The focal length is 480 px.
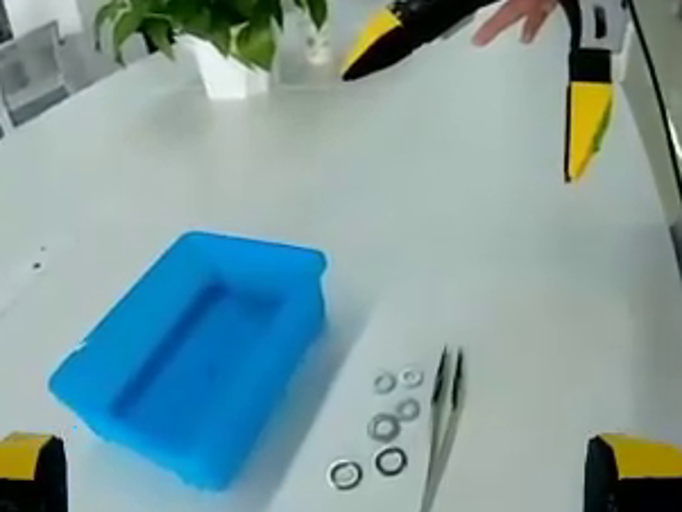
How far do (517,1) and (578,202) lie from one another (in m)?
0.212

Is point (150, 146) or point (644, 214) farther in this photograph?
point (150, 146)

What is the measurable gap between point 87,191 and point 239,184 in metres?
0.223

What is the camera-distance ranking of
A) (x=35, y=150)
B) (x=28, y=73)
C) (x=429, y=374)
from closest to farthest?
(x=429, y=374)
(x=35, y=150)
(x=28, y=73)

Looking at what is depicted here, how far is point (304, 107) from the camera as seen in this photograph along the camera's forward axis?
680 mm

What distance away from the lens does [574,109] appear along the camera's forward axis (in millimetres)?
207

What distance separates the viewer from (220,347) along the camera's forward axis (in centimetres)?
32.6

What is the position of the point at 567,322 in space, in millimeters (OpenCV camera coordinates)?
(158, 48, 306)

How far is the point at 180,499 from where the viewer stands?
237 mm

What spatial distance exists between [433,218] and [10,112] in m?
2.419

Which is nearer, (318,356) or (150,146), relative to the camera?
(318,356)

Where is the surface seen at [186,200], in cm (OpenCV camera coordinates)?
(-16.8, -6.0, 50.2)

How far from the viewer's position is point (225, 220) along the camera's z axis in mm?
461

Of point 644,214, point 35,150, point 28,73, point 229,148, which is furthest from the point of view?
point 28,73

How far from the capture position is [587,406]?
252mm

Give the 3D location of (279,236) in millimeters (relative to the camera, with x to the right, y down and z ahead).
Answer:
(-55, -17, 428)

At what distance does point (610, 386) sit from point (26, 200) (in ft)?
2.314

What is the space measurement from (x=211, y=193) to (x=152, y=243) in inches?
3.72

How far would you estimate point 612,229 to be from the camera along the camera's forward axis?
0.375m

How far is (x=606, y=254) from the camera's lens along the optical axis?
35.2 cm

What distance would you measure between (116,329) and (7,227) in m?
0.365

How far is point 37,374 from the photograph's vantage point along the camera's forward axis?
1.041 feet

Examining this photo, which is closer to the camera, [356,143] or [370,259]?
[370,259]
